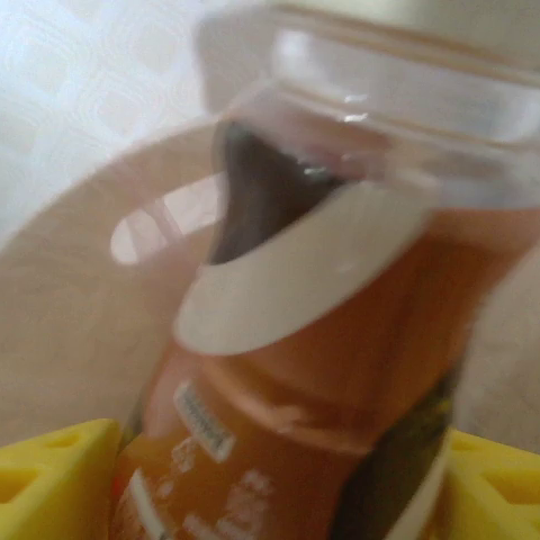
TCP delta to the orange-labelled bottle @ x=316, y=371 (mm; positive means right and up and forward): [8, 34, -20]
